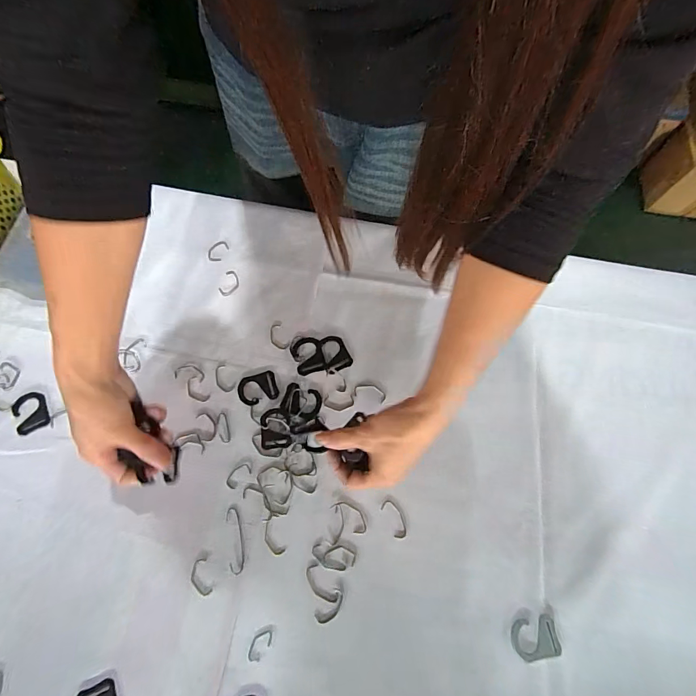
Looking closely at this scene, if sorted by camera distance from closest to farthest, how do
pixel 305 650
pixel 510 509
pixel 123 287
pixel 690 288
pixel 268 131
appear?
pixel 123 287
pixel 305 650
pixel 510 509
pixel 268 131
pixel 690 288

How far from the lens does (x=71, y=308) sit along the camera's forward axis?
302mm

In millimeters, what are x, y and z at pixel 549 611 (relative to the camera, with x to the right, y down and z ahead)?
(198, 259, 378)

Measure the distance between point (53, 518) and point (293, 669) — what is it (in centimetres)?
28.6

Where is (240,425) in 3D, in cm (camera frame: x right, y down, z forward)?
(-12.0, 8.7, 43.1)

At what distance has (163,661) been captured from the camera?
35.7cm

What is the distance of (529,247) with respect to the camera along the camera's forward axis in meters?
0.278

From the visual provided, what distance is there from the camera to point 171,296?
1.568 feet

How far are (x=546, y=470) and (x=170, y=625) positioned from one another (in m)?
0.411

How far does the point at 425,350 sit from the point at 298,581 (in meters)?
0.280

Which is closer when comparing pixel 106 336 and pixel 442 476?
pixel 106 336

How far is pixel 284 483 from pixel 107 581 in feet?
0.638

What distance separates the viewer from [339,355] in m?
0.460

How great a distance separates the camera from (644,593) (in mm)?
386

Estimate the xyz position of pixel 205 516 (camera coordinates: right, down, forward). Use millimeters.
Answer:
(-148, 175, 400)

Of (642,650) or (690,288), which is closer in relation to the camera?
(642,650)

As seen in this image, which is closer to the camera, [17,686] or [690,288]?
[17,686]

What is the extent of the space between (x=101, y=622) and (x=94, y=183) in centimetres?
39.7

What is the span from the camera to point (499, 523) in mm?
402

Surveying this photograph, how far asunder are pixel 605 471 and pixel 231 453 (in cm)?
40.9

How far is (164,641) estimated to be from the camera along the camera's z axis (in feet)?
1.190

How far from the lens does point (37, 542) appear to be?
0.392 m

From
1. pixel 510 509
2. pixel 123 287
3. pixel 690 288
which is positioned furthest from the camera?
pixel 690 288
